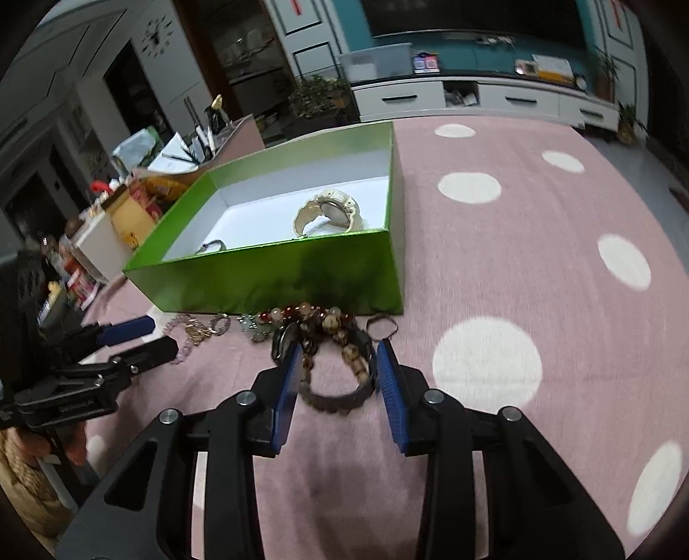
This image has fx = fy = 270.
1. What depth would a depth sensor at the camera report for the surface at [262, 329]? Give it in centimeters. Digits only.
18.9
2. I need to know: is the surface at [470, 311] nearer the camera than the surface at [313, 99] is?
yes
3. distance from camera to the surface at [126, 271]? Give it in centimeters. Digits only.
21.0
4. Please determine whether the surface at [414, 210] is closer to the camera than the surface at [420, 404].
no
5. How far does the surface at [304, 229] lie from the point of view of this shot? Give it in centimeters. Digits only.
28.0
